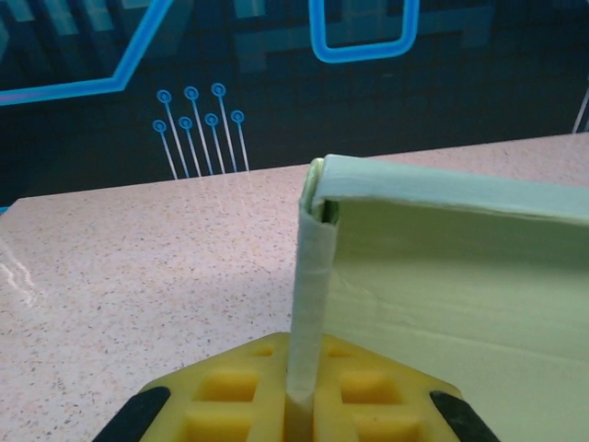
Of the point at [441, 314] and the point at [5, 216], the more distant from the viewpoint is the point at [5, 216].
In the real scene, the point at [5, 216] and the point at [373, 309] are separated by 58.9 cm, point to point.
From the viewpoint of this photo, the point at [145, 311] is 34.0 cm away.
